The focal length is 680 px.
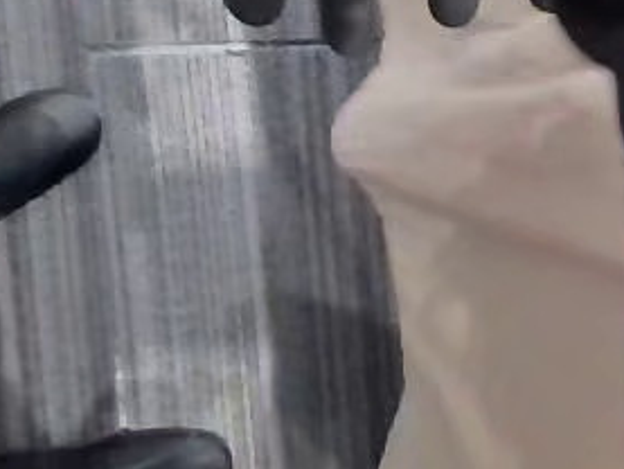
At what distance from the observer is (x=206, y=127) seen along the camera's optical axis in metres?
0.609

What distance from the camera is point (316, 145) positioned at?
2.064 feet

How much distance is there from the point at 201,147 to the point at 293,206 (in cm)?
9.6

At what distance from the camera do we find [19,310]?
603 mm

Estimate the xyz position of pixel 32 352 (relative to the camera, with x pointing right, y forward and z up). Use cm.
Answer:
(-21.8, 60.9, -8.9)

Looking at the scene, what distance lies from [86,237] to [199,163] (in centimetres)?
10.6

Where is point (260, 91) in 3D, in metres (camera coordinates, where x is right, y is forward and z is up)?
(-0.046, 0.614, 0.129)

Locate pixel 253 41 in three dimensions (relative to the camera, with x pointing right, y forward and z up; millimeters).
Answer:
(-52, 606, 173)

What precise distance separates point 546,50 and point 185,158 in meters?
0.430

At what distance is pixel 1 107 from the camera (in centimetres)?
56.6

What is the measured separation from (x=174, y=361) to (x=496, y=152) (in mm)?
448

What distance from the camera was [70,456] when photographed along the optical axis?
2.020ft

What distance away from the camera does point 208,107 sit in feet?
1.993

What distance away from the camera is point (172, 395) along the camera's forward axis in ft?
2.081

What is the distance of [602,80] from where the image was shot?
0.615 feet

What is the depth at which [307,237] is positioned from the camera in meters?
0.639

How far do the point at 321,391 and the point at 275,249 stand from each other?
0.138 meters
